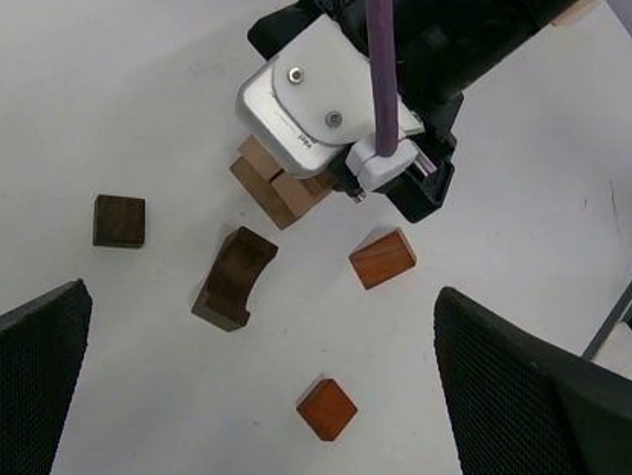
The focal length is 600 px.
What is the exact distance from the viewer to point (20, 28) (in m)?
0.38

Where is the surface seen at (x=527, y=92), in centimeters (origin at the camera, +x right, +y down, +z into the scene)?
(21.8, -15.1, 62.7)

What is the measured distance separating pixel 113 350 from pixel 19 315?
0.833 ft

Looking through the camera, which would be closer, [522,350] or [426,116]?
[522,350]

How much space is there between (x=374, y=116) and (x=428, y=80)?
2.86 inches

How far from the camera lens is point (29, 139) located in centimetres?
36.5

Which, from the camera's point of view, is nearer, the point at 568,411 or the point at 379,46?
the point at 568,411

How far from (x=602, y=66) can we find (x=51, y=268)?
0.65m

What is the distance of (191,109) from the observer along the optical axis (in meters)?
0.43

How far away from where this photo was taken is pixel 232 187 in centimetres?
42.7

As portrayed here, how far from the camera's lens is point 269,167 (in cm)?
39.6

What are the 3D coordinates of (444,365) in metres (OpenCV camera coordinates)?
(0.029, 0.029, 0.139)

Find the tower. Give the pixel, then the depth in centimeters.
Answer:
(277, 187), 40.5 centimeters

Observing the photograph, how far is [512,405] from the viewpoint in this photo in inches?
3.92

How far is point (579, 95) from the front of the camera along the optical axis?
0.67 m

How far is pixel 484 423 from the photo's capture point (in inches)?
4.42

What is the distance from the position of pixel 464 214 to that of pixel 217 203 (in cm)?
23.1

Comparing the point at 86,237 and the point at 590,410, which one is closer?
the point at 590,410
